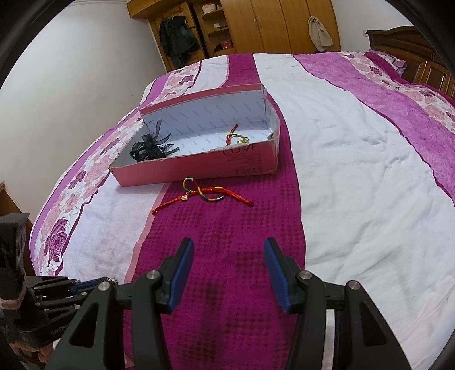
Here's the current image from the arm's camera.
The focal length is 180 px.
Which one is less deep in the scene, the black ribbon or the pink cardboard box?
the black ribbon

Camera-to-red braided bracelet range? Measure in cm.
20.6 cm

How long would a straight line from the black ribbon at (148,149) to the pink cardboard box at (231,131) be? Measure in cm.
15.4 cm

